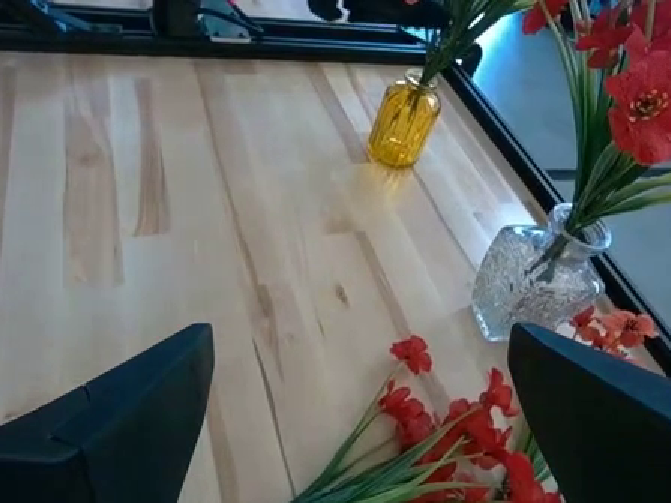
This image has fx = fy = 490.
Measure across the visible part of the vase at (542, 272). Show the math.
Actual span: about 12.2 cm
Opposite edges: (473, 302), (610, 243)
Apparent span = sqrt((610 - 473)^2 + (302 - 243)^2) = 149 px
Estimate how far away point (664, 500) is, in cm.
6.6
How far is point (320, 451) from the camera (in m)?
0.331
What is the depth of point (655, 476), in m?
0.067
